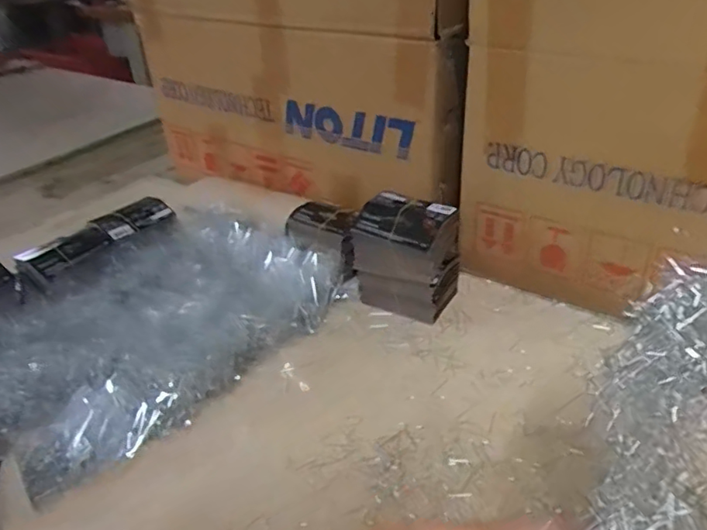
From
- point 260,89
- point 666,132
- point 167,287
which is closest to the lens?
point 666,132

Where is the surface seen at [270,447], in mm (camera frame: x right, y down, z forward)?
(-78, 172, 537)

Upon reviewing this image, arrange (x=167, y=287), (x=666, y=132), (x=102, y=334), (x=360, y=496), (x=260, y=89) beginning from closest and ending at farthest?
(x=360, y=496) → (x=666, y=132) → (x=102, y=334) → (x=167, y=287) → (x=260, y=89)

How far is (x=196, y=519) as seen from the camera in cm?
47.8

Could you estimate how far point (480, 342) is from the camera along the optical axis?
650mm

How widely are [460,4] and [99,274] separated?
0.531 m

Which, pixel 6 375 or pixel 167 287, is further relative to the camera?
pixel 167 287

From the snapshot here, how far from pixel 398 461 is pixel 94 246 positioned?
48.9 cm

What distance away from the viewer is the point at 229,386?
60.1 centimetres

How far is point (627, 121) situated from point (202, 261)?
51.4 cm

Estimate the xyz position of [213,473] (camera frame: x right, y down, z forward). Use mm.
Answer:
(-126, 188, 516)

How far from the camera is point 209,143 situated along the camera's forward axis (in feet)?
3.276

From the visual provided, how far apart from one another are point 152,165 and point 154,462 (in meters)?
0.768

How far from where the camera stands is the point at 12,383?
56.0 centimetres

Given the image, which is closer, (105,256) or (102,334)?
(102,334)

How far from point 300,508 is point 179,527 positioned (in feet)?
0.329

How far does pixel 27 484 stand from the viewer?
502mm

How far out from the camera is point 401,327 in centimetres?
68.5

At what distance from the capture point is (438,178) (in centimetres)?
75.9

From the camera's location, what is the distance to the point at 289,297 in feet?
2.220

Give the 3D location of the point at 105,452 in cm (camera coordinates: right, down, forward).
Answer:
(-22.7, 17.1, 52.3)

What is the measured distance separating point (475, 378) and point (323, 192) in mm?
425

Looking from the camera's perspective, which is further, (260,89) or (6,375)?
(260,89)
